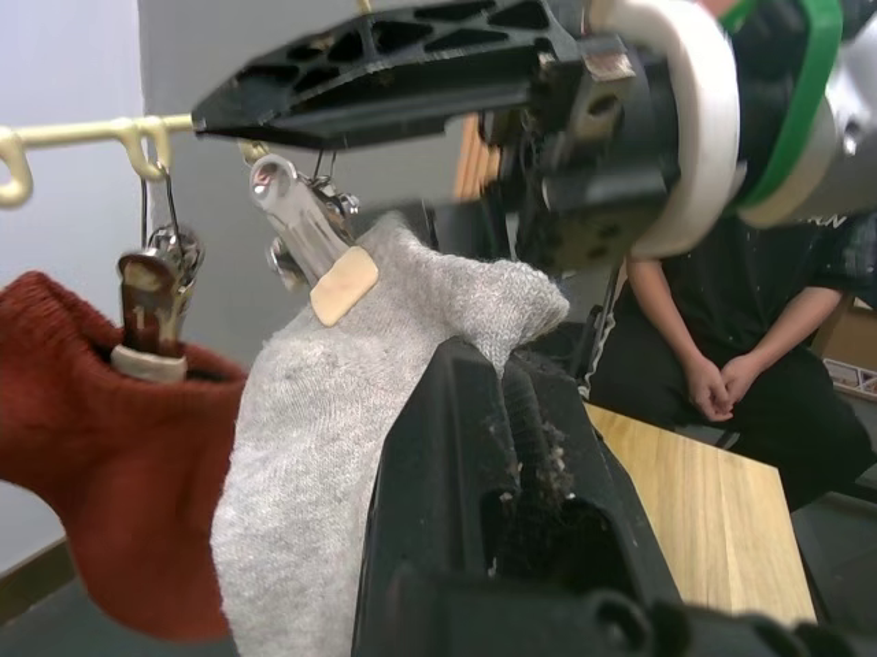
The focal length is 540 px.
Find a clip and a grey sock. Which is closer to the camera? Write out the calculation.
Clip: pixel (303, 233), depth: about 14.6 cm
Grey sock: pixel (359, 451), depth: about 10.0 cm
Depths: 10.0 < 14.6
Closer to the camera: grey sock
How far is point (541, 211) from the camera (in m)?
0.128
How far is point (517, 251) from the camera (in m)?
0.147
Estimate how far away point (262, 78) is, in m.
0.104
